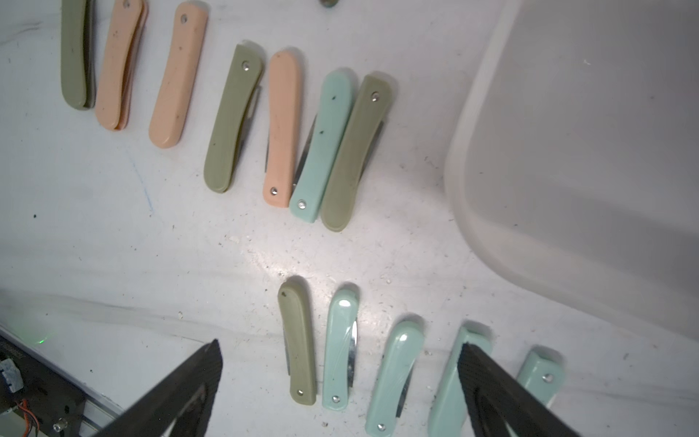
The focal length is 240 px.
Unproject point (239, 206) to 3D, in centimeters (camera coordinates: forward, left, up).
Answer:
(19.8, 8.2, 0.9)

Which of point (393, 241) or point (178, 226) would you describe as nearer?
point (393, 241)

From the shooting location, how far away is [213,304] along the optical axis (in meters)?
0.22

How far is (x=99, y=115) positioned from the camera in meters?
0.20

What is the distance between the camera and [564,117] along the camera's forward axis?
0.15 m

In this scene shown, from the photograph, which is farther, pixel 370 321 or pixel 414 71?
pixel 370 321

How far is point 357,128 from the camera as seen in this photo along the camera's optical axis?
0.16 metres

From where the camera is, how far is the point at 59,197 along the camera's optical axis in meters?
0.23

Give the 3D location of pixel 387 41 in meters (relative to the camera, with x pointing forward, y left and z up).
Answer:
(0.162, -0.031, 0.109)

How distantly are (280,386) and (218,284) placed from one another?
3.93 inches

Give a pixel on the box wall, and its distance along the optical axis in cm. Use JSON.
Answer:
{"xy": [567, 151], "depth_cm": 15.1}

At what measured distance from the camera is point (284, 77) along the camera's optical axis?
16.9 centimetres

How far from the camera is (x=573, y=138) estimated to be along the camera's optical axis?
0.15m

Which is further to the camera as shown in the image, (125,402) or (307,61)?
(125,402)

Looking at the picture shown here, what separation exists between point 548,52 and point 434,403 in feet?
0.77

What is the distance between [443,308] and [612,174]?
129mm

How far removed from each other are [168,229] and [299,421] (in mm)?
195

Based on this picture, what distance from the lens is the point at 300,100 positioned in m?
0.17
